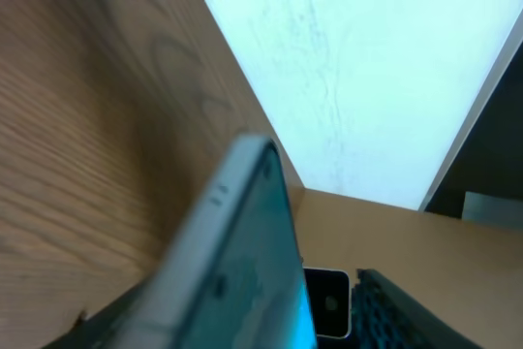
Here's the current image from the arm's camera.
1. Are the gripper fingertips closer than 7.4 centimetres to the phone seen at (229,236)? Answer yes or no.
yes
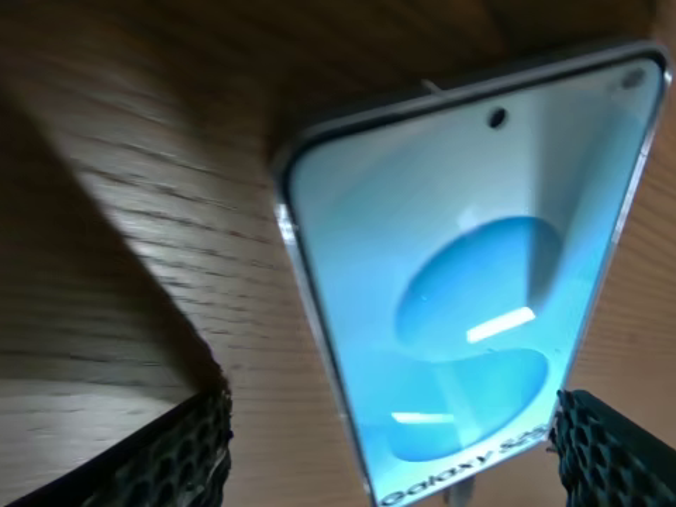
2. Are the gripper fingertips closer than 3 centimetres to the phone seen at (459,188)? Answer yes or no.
no
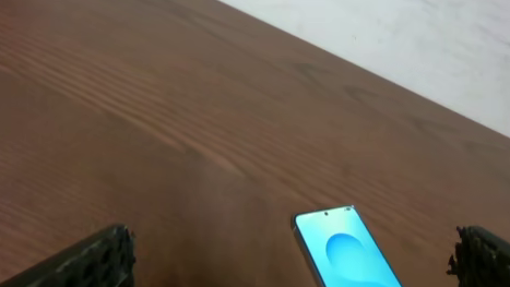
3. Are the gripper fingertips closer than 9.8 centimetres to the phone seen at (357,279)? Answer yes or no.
no
